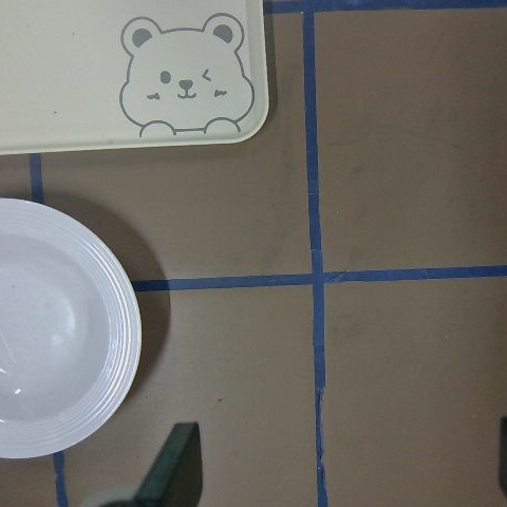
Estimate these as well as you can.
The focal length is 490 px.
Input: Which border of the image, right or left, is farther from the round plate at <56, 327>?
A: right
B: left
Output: A
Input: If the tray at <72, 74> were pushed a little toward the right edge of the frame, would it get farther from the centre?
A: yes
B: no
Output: B
